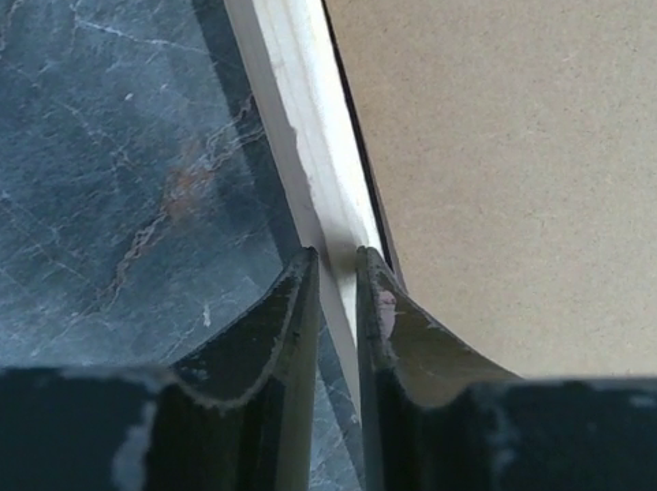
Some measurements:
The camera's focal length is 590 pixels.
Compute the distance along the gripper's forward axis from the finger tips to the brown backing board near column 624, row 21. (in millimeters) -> around 61 mm
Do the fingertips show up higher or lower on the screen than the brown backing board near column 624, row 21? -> lower
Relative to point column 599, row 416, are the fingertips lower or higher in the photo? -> higher
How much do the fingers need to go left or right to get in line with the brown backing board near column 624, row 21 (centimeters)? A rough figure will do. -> right 8 cm
